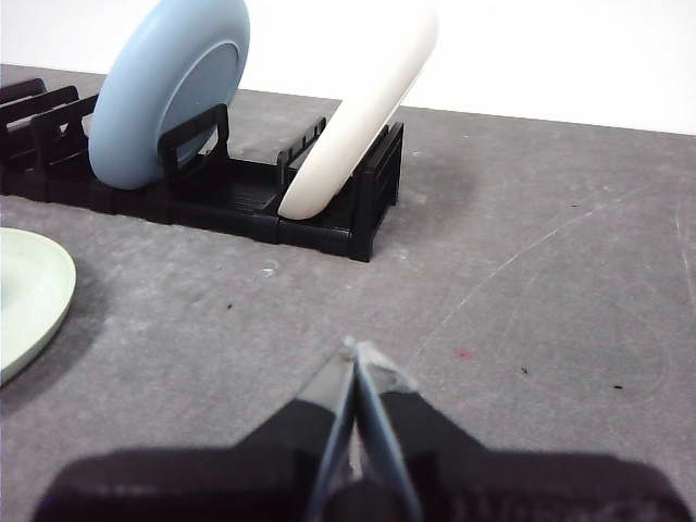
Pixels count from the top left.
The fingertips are 12.0 centimeters off the work surface.
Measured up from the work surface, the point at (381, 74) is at 14.5 centimeters.
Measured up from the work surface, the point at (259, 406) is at 0.0 centimeters.
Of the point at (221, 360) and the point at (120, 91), the point at (120, 91) is higher.
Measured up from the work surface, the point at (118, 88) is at 12.4 centimeters.
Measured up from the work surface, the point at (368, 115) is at 12.3 centimeters.
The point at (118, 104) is 11.3 centimeters above the work surface.
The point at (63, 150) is 3.6 centimeters above the work surface.
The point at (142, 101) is 11.2 centimeters above the work surface.
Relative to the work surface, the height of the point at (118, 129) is 9.5 centimeters.
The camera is 21.5 centimeters above the work surface.
